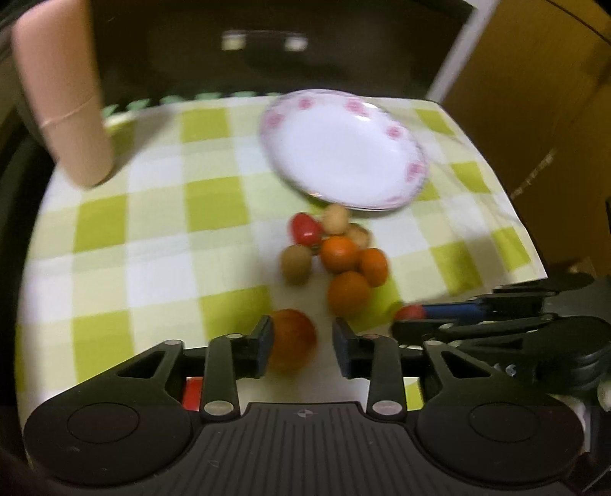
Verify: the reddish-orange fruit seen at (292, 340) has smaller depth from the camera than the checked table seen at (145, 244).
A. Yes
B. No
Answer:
A
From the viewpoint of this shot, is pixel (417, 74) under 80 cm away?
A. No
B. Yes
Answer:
B
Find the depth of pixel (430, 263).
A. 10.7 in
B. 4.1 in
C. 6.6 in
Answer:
A
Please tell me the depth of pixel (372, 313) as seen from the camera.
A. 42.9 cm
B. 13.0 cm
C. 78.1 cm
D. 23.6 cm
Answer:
D
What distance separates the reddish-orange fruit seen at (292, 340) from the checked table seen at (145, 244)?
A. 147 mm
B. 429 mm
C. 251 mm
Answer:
A
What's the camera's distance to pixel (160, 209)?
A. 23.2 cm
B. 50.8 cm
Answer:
A
